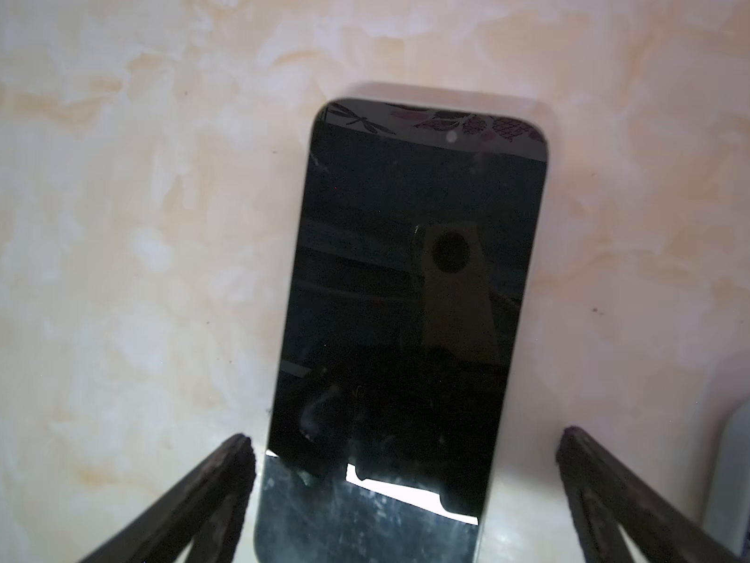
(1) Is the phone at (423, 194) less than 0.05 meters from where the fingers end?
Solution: nope
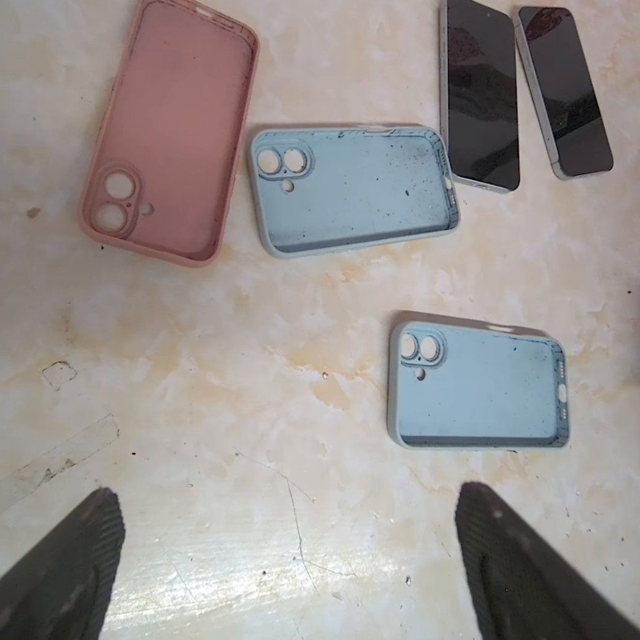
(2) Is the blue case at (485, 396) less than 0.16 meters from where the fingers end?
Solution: nope
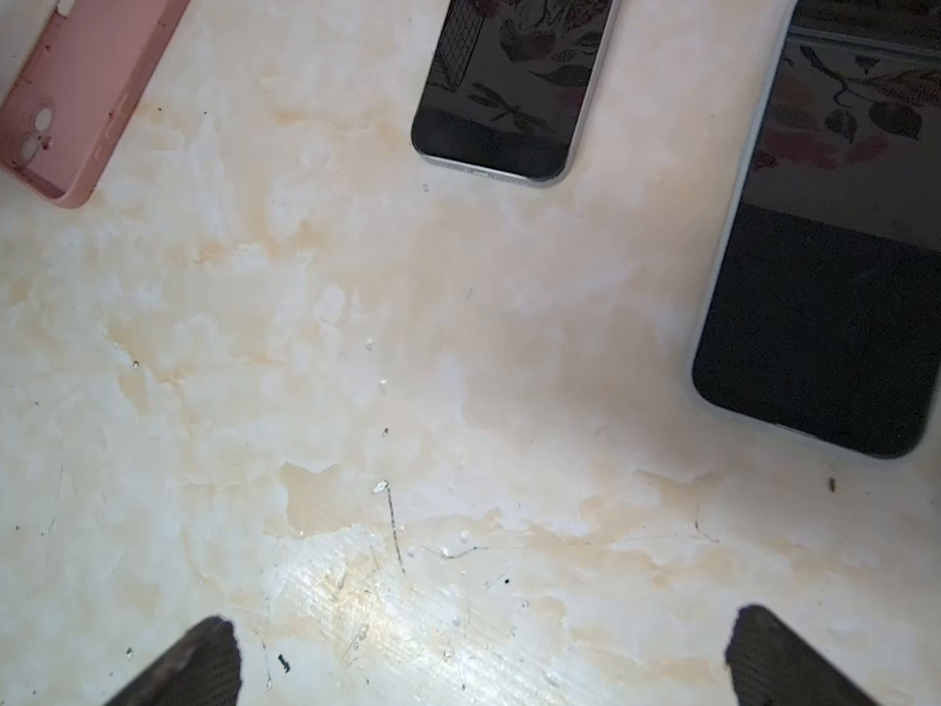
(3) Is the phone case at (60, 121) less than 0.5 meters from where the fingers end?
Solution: yep
